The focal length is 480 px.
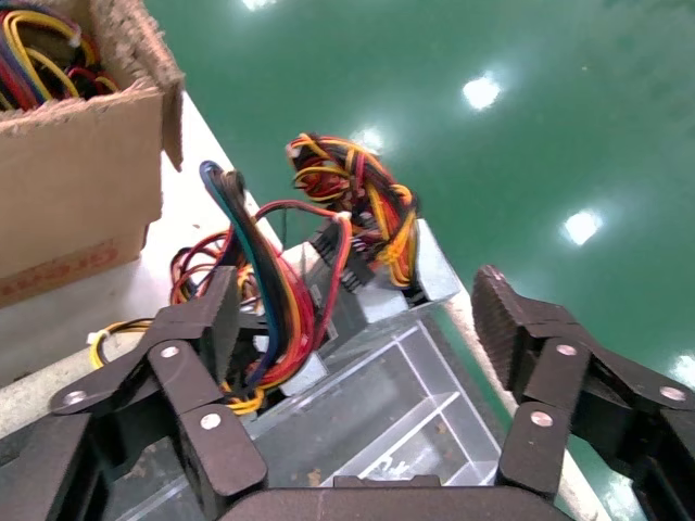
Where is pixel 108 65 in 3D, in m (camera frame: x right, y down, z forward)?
(-0.161, -0.131, 0.310)

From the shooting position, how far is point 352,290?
1.006 ft

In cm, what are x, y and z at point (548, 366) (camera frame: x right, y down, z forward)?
(4.3, 2.3, 10.3)

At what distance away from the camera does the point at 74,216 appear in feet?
0.987

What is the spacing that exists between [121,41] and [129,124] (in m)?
0.062

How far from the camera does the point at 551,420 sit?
3.42 inches

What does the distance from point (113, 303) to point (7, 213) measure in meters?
0.205

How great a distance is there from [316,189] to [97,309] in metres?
0.268

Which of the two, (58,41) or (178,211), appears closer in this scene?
(58,41)

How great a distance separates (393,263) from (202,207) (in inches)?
11.92

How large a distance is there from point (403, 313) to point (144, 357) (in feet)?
0.788

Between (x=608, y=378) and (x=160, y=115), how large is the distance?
26.7 centimetres

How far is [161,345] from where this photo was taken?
10.7cm

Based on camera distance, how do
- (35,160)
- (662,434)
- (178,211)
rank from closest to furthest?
(662,434) → (35,160) → (178,211)

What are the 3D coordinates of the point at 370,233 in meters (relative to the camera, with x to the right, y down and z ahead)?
(0.014, -0.016, 0.295)

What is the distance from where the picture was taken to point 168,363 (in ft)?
0.330

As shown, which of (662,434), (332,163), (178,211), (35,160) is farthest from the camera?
(178,211)

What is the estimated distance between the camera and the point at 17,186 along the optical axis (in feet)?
0.819

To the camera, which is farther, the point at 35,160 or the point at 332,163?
the point at 332,163

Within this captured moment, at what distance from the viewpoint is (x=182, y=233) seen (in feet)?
1.643

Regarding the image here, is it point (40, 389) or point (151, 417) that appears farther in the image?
point (40, 389)

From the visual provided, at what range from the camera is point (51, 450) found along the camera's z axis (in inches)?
3.10

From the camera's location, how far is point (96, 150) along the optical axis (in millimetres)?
266
